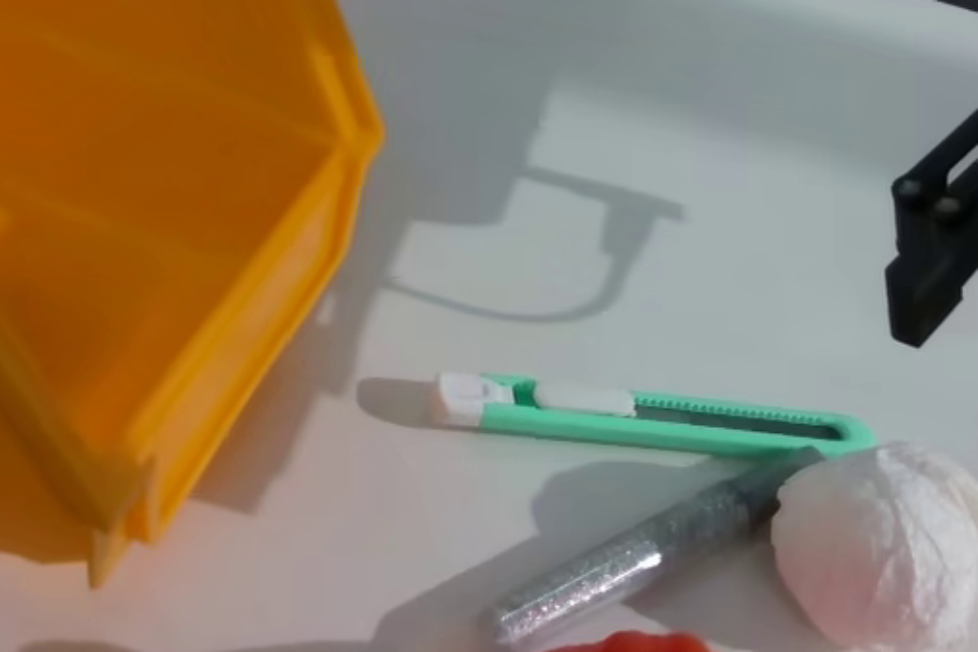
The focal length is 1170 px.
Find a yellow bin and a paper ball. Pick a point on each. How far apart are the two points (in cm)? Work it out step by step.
Yellow bin: pixel (87, 132), depth ≈ 33.0 cm
Paper ball: pixel (882, 531), depth ≈ 27.1 cm
Gap in the image plane ≈ 22.0 cm
Depth gap = 33.0 - 27.1 = 5.9 cm
Straight-line distance = √(gap in the image plane² + depth gap²) = √(22.0² + 5.9²) = 22.8 cm
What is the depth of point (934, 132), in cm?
47.2
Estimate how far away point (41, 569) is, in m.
0.273
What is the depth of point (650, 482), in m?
0.321
